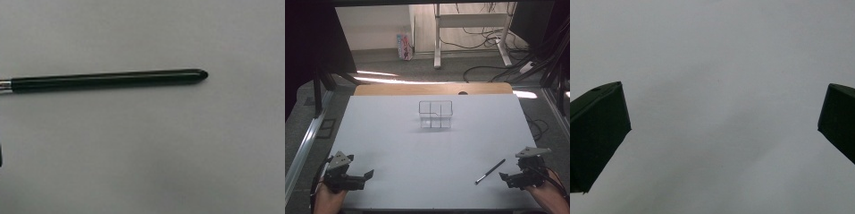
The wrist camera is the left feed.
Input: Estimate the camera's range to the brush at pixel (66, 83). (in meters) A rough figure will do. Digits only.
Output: 0.16
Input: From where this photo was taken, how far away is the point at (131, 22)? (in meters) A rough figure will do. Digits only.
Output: 0.17
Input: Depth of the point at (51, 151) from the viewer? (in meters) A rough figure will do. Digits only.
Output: 0.15
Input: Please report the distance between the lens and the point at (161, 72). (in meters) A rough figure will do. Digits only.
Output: 0.16
